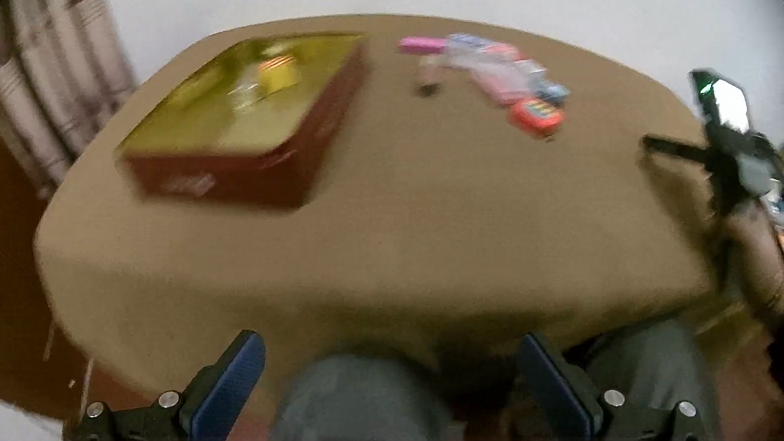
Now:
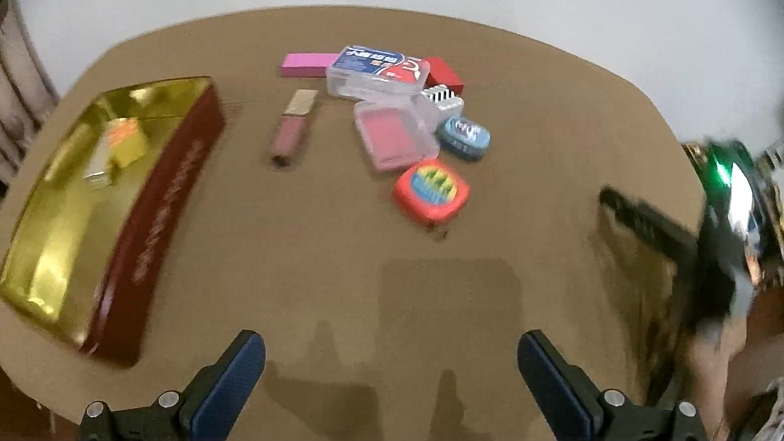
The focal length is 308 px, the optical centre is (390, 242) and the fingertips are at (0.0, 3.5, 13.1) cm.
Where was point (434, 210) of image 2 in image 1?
[543, 121]
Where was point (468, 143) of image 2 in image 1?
[556, 92]
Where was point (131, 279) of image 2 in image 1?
[317, 134]
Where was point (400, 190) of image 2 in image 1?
[516, 112]
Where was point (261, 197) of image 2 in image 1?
[413, 110]
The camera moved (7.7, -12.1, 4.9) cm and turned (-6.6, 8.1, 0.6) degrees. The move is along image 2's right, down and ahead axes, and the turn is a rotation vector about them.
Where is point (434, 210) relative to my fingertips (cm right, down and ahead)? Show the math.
Same point in image 1: (543, 121)
Lens distortion: too large to triangulate
Depth ~ 20.2 cm
Right of the camera = (x - centre x) * depth / focal length = (434 - 390) * 20.2 / 308 = 2.9 cm
Down from the camera = (y - centre y) * depth / focal length = (210 - 242) * 20.2 / 308 = -2.1 cm
From the fingertips = (right, down, depth) - fingertips = (2.9, -2.1, 20.2) - (0.0, 3.5, 13.1) = (2.9, -5.6, 7.1) cm
Is that point where the fingertips would close? no
